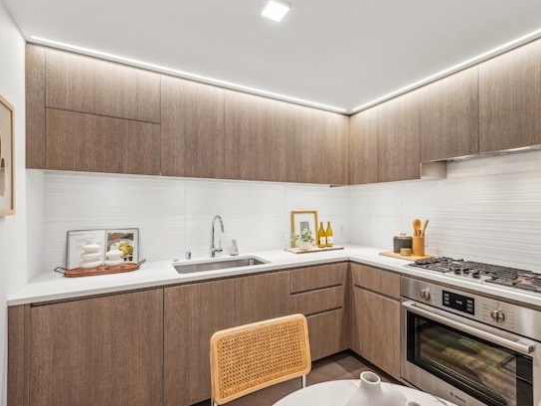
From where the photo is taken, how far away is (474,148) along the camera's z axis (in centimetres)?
195

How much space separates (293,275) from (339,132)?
1.64 meters

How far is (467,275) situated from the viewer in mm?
1799

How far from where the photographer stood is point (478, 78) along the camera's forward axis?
1.94m

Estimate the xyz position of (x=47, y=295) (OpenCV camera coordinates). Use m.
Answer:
(-1.19, 0.49, 1.63)

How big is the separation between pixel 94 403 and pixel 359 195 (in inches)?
115

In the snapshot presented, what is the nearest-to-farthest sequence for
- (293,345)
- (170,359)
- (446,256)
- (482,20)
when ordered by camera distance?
(293,345) → (482,20) → (170,359) → (446,256)

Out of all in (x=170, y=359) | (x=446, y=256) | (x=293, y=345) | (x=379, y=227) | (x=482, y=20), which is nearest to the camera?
(x=293, y=345)

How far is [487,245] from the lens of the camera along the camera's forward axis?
7.05 ft

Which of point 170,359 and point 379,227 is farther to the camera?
point 379,227

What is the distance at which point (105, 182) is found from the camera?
7.61ft

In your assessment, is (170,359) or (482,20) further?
(170,359)

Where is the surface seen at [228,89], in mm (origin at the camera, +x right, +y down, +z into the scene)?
(-355, -975, 2500)

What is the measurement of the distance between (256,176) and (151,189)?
2.88 feet

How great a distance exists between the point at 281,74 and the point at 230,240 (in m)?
1.54

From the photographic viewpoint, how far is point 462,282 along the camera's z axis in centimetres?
171

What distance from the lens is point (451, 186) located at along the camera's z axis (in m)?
2.40

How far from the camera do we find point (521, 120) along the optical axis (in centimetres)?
171

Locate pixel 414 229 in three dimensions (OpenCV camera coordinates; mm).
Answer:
(1339, 244, 2606)

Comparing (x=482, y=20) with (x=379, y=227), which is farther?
(x=379, y=227)

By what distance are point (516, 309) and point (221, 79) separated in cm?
248

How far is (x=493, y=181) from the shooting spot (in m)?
2.10

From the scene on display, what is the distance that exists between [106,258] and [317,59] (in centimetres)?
209
